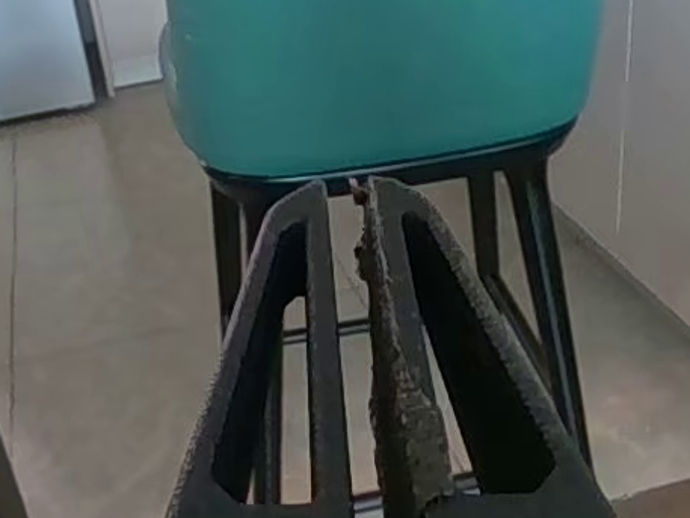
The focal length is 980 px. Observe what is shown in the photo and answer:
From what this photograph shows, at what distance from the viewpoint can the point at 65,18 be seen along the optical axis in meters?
2.40

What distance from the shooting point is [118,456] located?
139.0 centimetres

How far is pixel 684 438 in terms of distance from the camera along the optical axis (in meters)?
1.35

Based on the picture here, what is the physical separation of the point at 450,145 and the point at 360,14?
0.17 meters

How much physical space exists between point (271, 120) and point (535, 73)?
23.5 cm

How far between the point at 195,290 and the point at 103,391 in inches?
11.83

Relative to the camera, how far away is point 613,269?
5.596ft

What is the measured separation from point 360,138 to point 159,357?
83.9cm

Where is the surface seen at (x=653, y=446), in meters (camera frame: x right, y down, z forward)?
(0.410, 0.250, 1.339)

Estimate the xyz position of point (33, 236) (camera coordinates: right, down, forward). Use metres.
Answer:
(-0.650, -0.048, 1.983)

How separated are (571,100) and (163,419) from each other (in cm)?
83.5

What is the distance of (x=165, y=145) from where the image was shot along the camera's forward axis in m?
2.30

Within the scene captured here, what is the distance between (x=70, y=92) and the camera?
98.24 inches

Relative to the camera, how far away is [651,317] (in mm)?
1578

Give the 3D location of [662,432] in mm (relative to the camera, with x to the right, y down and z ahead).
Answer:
(427, 235, 1354)

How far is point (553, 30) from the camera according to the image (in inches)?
32.96

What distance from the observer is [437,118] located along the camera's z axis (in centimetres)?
86.3

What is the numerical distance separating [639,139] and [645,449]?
0.43 m

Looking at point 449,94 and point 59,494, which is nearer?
point 449,94
